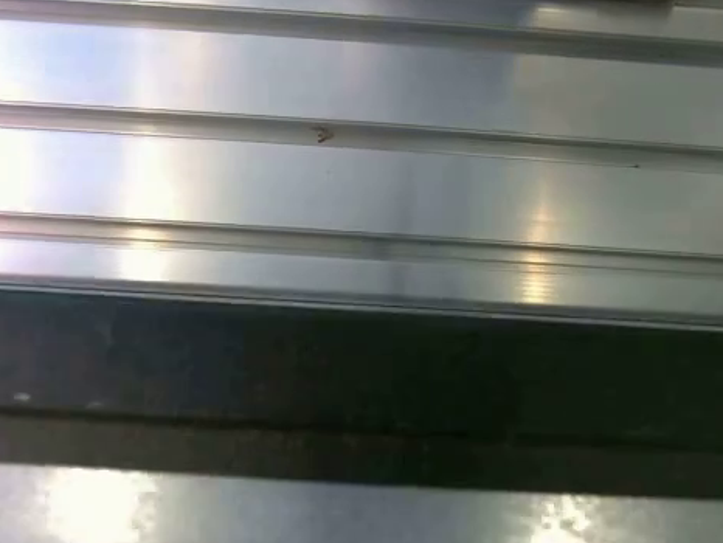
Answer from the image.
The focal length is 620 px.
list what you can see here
ridged shiny metal surface, dark bar, small brown speck
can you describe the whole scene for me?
it's a close-up of a shiny, silvery metal surface with long ridges or grooves running across it. a wide dark band crosses the lower part, with another bright, reflective surface below it. bright light glints off the metal in several spots.
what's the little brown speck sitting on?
the ridged metal surface
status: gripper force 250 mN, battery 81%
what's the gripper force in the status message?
the gripper force is 250 mN.
How far from point 312,166 is the point at 318,166?
~2 mm
